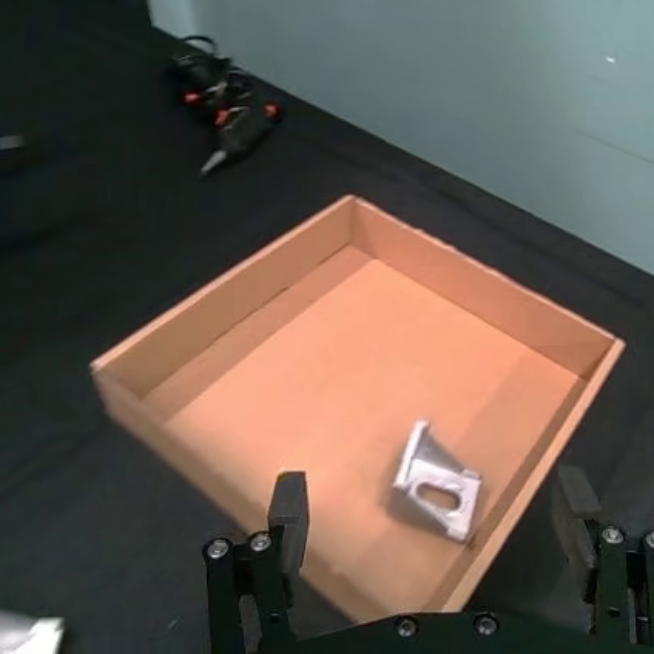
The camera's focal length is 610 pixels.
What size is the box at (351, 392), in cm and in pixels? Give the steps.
Actual span ≈ 20.0 cm
Endpoints: (195, 293), (526, 505)
Apparent span = √((526 − 195)² + (505 − 293)²) = 393 px
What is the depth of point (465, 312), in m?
0.401
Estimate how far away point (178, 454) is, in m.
0.281
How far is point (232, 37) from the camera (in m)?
1.024
